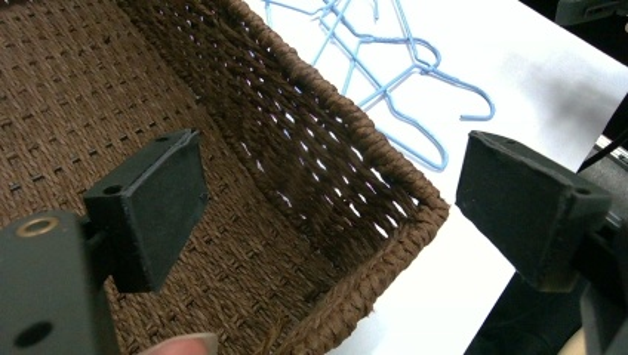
What depth would a depth sensor at the camera report for pixel [541, 170] in centimetres? Return JSON.
Answer: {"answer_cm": 7.1}
Which one is deeper in the image, pixel [123, 173] or pixel [70, 64]? Return JSON.
Answer: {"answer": "pixel [70, 64]"}
Who's farther from the camera here, the basket at pixel [311, 156] or pixel [394, 18]? Return JSON.
Answer: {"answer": "pixel [394, 18]"}
How far does pixel [86, 111] lie from the point of view of this shot in centimetres? Return JSON.
Answer: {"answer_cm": 24.0}
Pixel [169, 184] and pixel [30, 157]: which of them is farther from the lens? Return JSON.
Answer: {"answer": "pixel [30, 157]"}
Measure pixel [394, 18] to the basket at pixel [311, 156], straight line. Give it in centimetres. Return JSON.
Answer: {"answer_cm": 32.0}
